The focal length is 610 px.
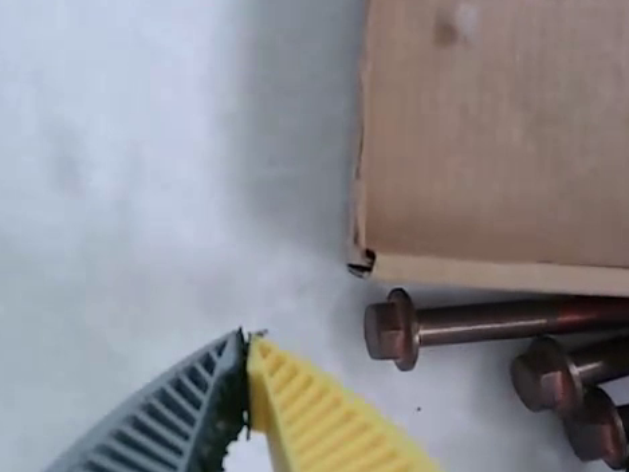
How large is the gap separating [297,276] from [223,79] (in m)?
0.053

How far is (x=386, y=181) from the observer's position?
0.152 m

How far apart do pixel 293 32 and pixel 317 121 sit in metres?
0.023

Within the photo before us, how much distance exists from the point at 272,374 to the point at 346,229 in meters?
0.051

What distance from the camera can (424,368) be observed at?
158mm

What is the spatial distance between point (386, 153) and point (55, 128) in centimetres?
8.3

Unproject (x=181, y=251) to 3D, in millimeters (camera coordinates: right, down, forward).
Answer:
(-33, 4, 151)

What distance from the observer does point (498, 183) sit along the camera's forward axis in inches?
6.12

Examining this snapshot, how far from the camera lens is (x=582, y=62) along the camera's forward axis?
15.7 centimetres

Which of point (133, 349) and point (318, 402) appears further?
point (133, 349)

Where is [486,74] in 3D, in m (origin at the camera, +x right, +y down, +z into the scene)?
(0.042, -0.040, 0.154)

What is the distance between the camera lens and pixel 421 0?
152 mm

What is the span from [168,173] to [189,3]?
43 mm

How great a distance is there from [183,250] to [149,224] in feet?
0.035

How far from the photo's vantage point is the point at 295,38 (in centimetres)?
15.5

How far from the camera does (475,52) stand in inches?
6.05

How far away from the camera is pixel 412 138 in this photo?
0.152m

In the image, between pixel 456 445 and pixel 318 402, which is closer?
pixel 318 402

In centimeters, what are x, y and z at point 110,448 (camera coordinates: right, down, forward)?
(-3.2, 3.3, 9.3)

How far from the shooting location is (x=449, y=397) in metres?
0.159
